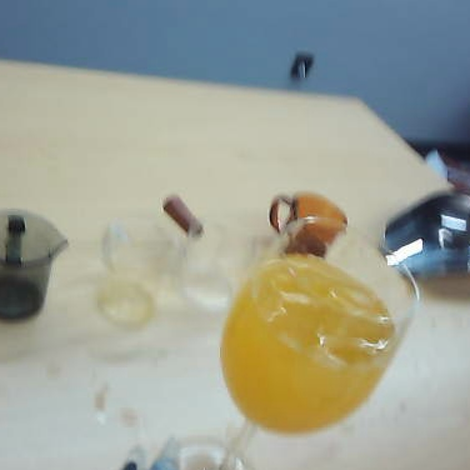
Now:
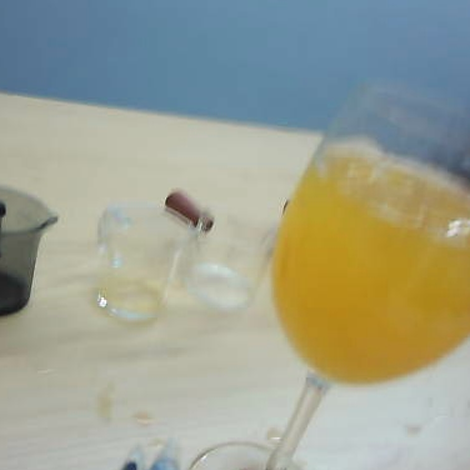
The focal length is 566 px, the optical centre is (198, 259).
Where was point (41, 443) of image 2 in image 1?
[51, 437]
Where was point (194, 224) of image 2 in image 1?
[185, 232]
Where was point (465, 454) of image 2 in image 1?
[387, 451]
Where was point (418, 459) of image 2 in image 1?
[346, 454]
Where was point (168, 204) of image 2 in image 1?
[165, 210]
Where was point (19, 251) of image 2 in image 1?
[36, 277]
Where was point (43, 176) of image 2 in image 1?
[58, 167]
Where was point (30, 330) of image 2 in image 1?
[44, 334]
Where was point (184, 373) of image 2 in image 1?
[166, 374]
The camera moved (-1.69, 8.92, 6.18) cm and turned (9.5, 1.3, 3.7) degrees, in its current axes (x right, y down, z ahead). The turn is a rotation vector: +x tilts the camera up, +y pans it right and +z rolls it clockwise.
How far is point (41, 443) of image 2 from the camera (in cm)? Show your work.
In image 1: (51, 437)
Lens distortion: small
With the camera's turn undone = (51, 437) rotated by (-9.5, -1.3, -3.7) degrees = (42, 559)
Shift in y = 559 − 443 = 116 px
Pixels from centre = 559 − 259 = 300 px
Depth = (focal length × move down − pixels from centre × move ahead) / shift = (566 × 8.92 − 300 × 6.18) / 116 = (5048.72 − 1854) / 116 = 3194.72 / 116 = 27.5 cm
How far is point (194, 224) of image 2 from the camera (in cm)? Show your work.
In image 1: (185, 232)
Lens distortion: small
With the camera's turn undone = (185, 232) rotated by (-9.5, -1.3, -3.7) degrees = (173, 327)
Shift in y = 327 − 224 = 103 px
Pixels from centre = 327 − 259 = 68 px
Depth = (focal length × move down − pixels from centre × move ahead) / shift = (566 × 8.92 − 68 × 6.18) / 103 = (5048.72 − 420.24) / 103 = 4628.48 / 103 = 44.9 cm
